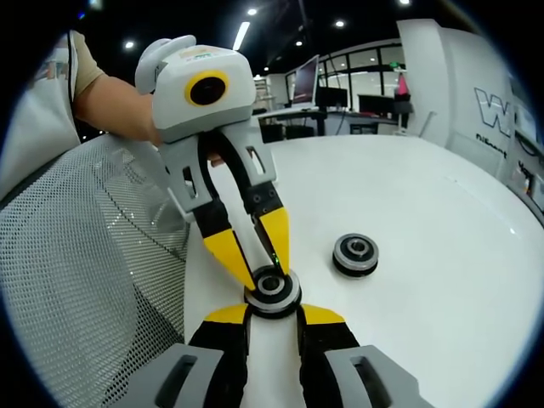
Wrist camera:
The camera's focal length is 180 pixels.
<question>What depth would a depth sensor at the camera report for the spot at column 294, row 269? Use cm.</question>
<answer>~15.6 cm.</answer>
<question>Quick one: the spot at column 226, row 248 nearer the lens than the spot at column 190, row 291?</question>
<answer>Yes.</answer>
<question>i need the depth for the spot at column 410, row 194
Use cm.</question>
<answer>~24.1 cm.</answer>
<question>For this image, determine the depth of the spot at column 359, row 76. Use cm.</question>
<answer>~227.2 cm.</answer>
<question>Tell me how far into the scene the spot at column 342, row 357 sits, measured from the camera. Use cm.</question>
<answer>~4.6 cm.</answer>
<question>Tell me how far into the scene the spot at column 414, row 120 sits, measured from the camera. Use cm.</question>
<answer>~133.2 cm.</answer>
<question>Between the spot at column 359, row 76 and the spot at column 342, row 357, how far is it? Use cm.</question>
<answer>~378.3 cm.</answer>
